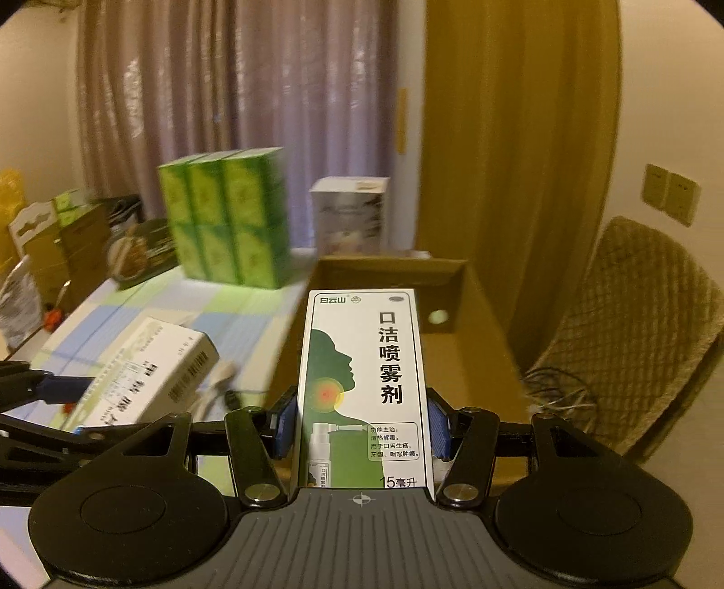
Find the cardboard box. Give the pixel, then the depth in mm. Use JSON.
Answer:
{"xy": [475, 363], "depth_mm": 400}

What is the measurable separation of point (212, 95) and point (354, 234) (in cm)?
122.9

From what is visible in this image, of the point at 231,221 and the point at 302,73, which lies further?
the point at 302,73

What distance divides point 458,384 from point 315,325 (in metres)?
0.341

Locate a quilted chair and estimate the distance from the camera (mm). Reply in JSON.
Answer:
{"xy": [634, 326], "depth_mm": 518}

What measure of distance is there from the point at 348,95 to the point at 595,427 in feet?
4.857

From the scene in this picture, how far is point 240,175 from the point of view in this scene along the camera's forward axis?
52.0 centimetres

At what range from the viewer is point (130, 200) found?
1.372 m

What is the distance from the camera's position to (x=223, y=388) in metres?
0.431

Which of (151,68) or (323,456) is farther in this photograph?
(151,68)

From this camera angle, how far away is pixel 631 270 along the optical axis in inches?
21.24

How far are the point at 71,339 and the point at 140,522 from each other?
0.704 metres

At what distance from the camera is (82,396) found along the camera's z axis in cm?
17.0

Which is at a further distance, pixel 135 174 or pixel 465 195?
pixel 135 174

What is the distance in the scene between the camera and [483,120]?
610mm

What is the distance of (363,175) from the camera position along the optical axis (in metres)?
1.442

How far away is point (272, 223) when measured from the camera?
575 millimetres

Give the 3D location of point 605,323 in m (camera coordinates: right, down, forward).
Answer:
(0.546, 0.021, 0.614)

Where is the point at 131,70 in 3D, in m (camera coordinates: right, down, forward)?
(-1.184, -1.257, 1.099)
